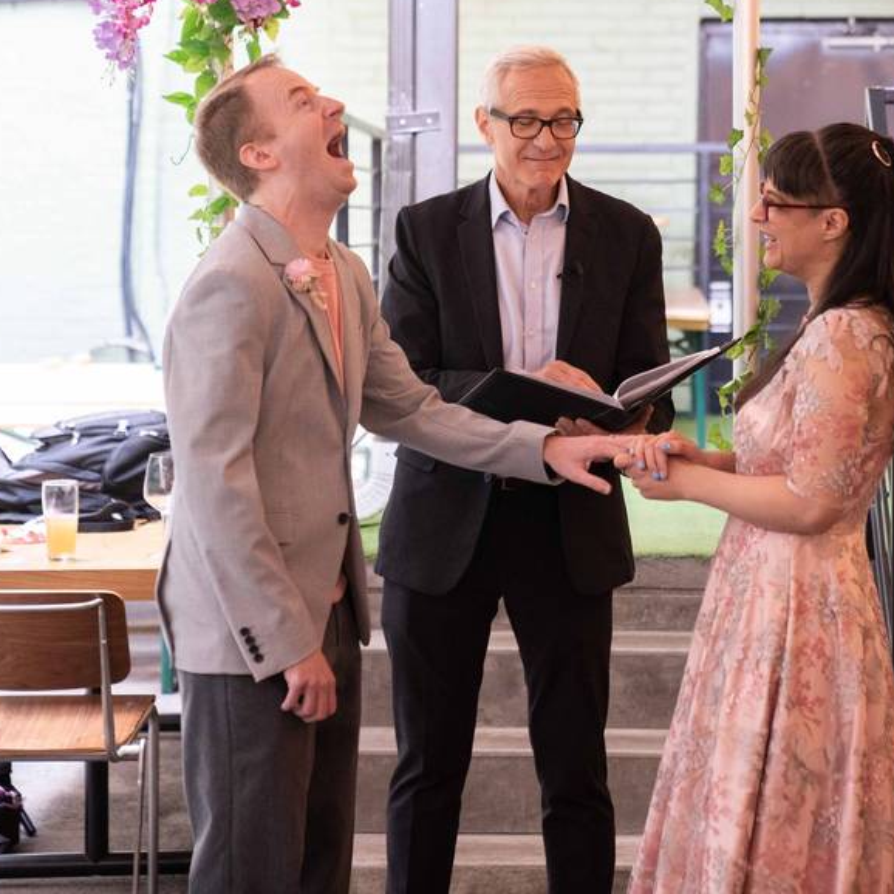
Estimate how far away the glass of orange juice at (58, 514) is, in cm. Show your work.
Opposite edges: (60, 479), (60, 560)
True span ≈ 19.4 cm
Span in the image = 560 - 479 = 81 px
Focal length ≈ 1670 px
Depth = focal length · true span / span in the image = 1670 · 19.4 / 81 = 400.0 cm
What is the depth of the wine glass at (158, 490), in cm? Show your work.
Opposite edges: (168, 450), (160, 517)
True span ≈ 16.3 cm
Span in the image = √((168 - 160)² + (517 - 450)²) = 67 px
Depth = focal length · true span / span in the image = 1670 · 16.3 / 67 = 406.3 cm
